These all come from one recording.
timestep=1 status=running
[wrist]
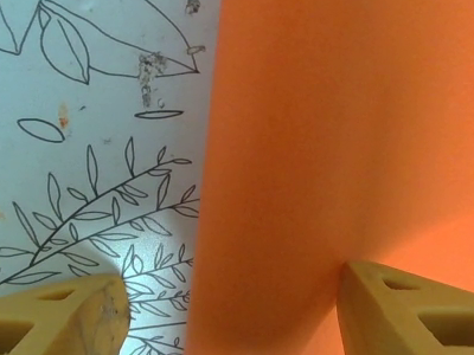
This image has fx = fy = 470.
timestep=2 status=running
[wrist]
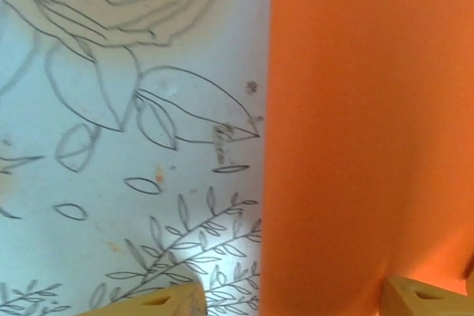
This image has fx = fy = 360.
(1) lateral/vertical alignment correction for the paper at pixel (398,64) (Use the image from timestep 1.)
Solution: 30 millimetres to the right / 45 millimetres up
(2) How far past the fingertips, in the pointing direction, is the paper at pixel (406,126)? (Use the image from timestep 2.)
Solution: 10 millimetres
